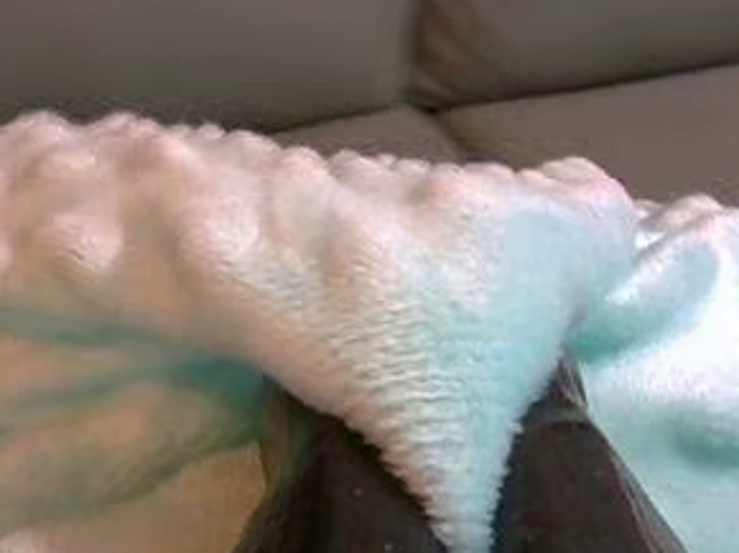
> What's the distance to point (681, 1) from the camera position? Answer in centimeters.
In this image, the depth of point (681, 1) is roughly 84.1 centimeters.
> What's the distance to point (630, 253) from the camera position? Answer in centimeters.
In this image, the depth of point (630, 253) is roughly 11.2 centimeters.
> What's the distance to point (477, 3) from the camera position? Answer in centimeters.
In this image, the depth of point (477, 3) is roughly 80.0 centimeters.
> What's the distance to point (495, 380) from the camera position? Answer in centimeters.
In this image, the depth of point (495, 380) is roughly 7.4 centimeters.
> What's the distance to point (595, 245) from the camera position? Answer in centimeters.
In this image, the depth of point (595, 245) is roughly 10.0 centimeters.
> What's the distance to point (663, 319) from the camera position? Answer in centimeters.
In this image, the depth of point (663, 319) is roughly 11.0 centimeters.
